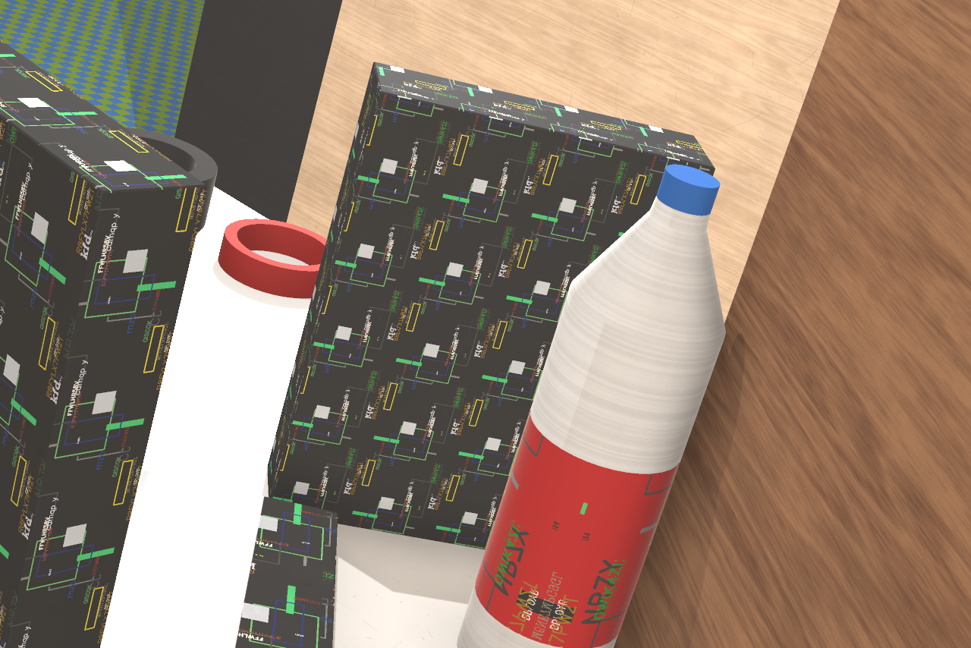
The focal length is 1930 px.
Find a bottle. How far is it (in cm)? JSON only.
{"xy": [604, 432], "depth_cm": 102.3}
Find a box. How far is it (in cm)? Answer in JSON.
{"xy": [450, 295], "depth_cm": 115.3}
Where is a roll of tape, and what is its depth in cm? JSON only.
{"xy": [267, 268], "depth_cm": 149.6}
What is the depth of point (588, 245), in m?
1.15
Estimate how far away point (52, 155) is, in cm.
81.7
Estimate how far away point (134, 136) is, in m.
0.86
